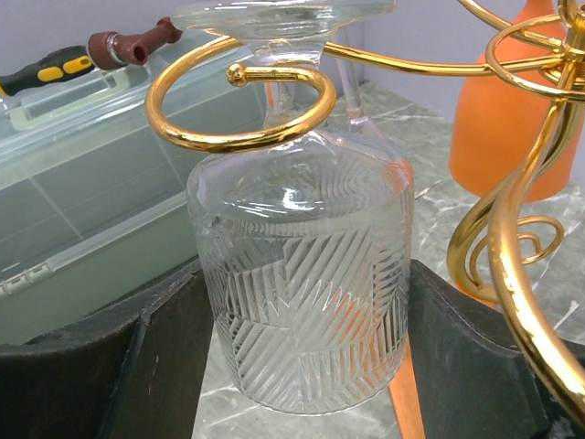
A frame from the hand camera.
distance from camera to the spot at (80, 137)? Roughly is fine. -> approx. 37 cm
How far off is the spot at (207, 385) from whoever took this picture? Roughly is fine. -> approx. 40 cm
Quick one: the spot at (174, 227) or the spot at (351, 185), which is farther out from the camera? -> the spot at (174, 227)
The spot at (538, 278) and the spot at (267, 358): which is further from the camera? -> the spot at (538, 278)
